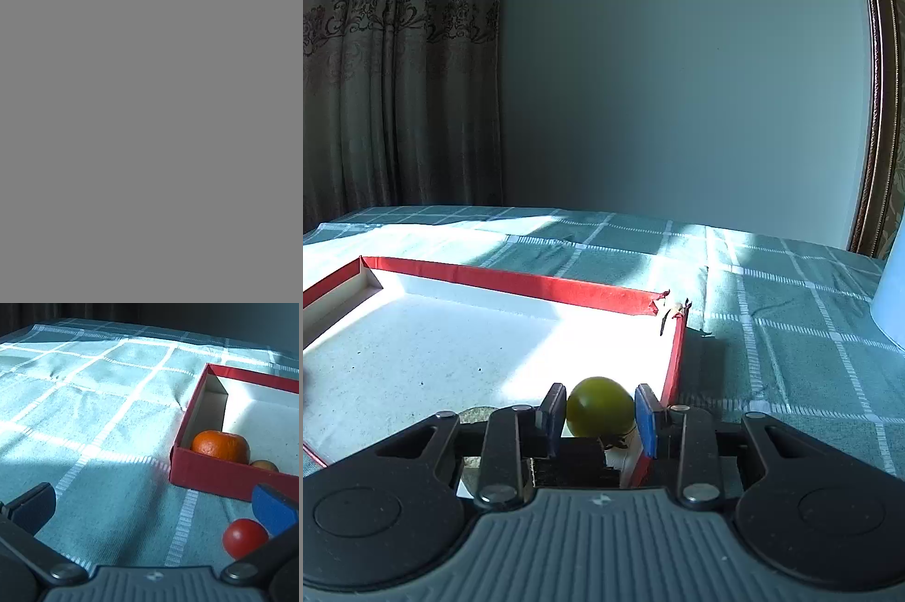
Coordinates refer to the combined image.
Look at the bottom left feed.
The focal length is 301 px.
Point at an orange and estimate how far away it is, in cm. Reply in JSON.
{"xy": [221, 445], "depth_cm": 20.5}
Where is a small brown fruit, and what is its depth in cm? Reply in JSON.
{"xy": [265, 466], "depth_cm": 20.1}
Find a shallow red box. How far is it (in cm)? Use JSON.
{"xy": [243, 479], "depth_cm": 19.4}
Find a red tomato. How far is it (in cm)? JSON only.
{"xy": [244, 536], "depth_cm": 15.5}
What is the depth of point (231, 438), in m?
0.211
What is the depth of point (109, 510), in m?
0.187
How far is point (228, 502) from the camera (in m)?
0.204
